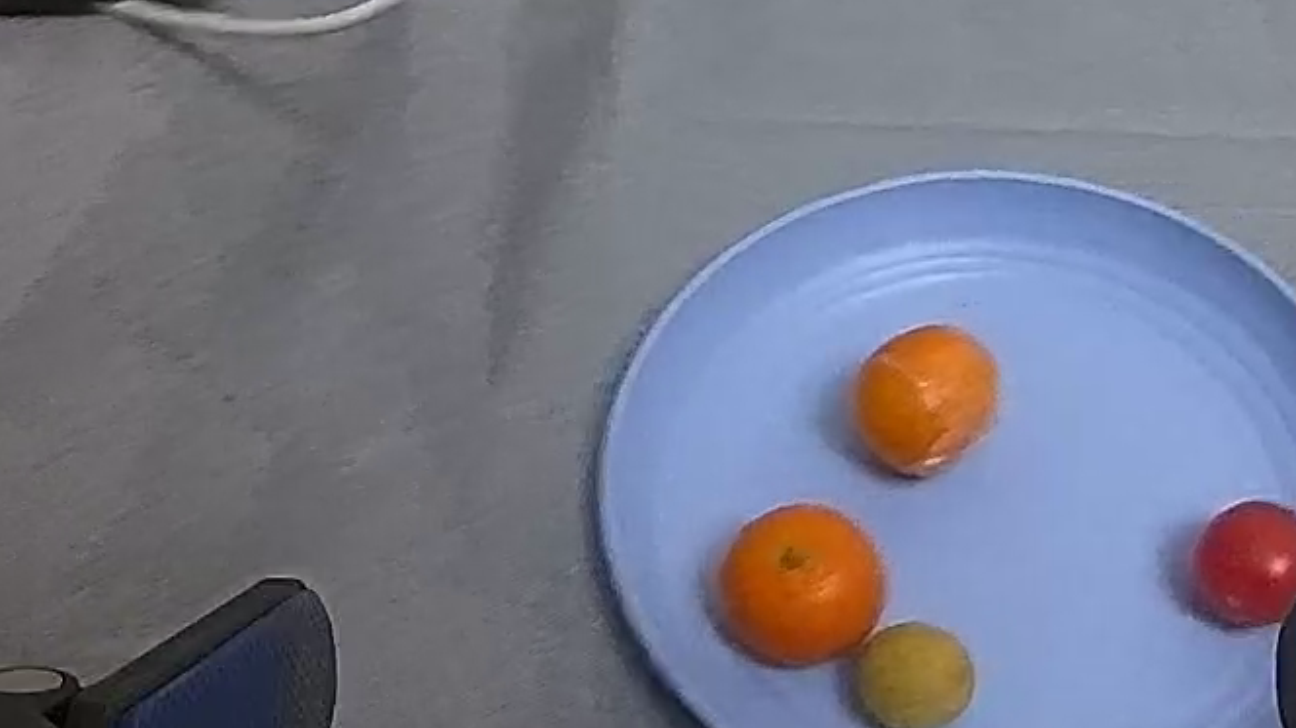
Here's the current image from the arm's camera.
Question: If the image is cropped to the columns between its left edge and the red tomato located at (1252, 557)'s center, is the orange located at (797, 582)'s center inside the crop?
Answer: yes

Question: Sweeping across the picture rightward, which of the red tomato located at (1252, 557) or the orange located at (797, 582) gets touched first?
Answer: the orange

